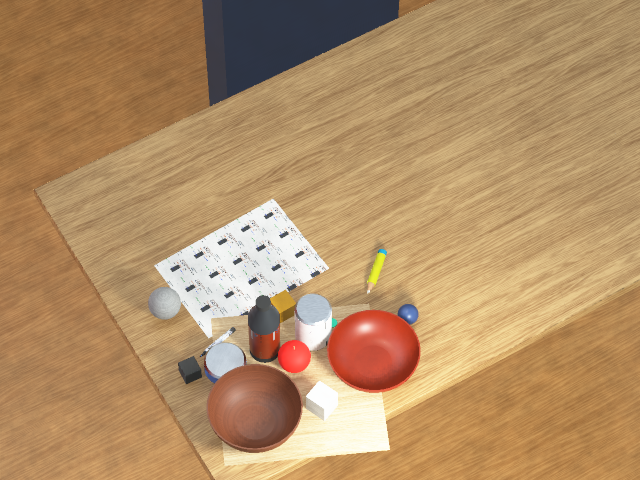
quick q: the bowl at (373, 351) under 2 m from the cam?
No
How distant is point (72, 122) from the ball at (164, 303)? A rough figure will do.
1.6 m
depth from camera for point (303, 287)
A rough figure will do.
4.1 m
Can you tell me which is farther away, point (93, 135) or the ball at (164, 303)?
Point (93, 135)
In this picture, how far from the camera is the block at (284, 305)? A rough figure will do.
4.1 m
